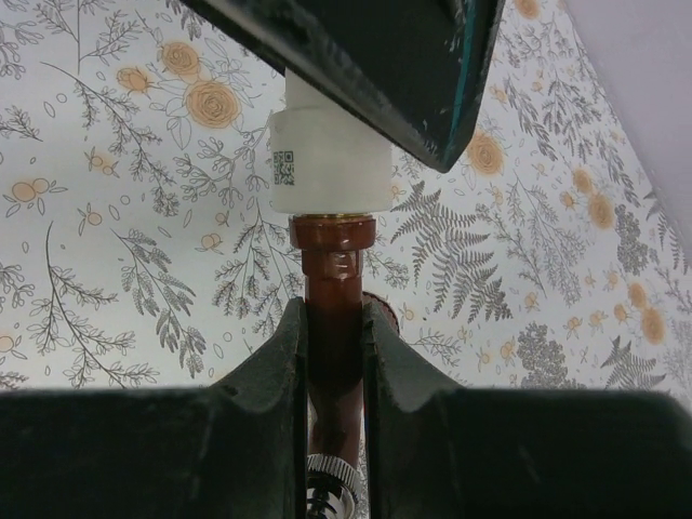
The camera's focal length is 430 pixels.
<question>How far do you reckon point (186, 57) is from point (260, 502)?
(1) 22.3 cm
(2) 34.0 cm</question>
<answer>2</answer>
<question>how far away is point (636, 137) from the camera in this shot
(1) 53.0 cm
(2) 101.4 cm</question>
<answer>1</answer>
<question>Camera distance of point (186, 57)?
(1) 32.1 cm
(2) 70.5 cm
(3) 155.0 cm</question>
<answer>1</answer>
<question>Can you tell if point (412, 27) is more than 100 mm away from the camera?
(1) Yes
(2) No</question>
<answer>2</answer>
